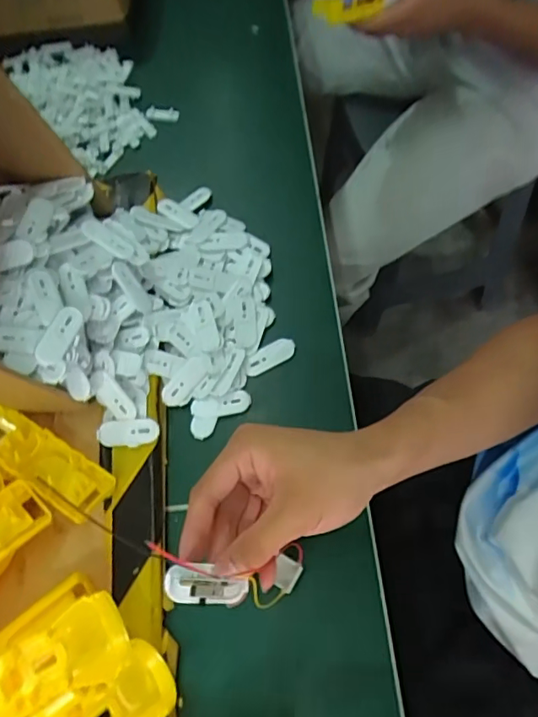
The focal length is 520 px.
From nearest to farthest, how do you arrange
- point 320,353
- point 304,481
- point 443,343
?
point 304,481
point 320,353
point 443,343

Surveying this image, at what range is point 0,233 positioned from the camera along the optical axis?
0.396 m

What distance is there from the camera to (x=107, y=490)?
40.8 centimetres

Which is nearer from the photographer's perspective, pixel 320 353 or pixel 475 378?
pixel 475 378

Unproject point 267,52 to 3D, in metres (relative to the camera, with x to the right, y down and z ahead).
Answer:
(-0.002, -0.394, 0.671)

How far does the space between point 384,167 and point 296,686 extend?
2.295ft

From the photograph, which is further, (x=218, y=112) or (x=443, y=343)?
(x=443, y=343)

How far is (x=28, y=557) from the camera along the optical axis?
399 millimetres

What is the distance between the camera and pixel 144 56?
73.2cm

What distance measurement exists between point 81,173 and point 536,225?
1352mm

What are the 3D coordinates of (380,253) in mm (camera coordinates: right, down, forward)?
(171, -160, 794)

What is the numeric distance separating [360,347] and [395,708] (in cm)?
97.3

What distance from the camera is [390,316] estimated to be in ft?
4.105

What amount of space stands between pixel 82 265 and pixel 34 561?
233 millimetres

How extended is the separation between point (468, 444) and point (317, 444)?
143 millimetres

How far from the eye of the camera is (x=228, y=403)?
0.440 m

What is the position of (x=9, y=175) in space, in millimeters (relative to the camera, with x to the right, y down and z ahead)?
(-222, -157, 445)

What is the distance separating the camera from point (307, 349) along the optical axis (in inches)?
18.26

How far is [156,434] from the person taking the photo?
42.1 centimetres

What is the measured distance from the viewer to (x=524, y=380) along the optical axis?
0.404 metres

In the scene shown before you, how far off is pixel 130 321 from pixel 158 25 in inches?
17.99

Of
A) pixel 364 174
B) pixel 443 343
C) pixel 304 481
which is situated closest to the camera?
pixel 304 481
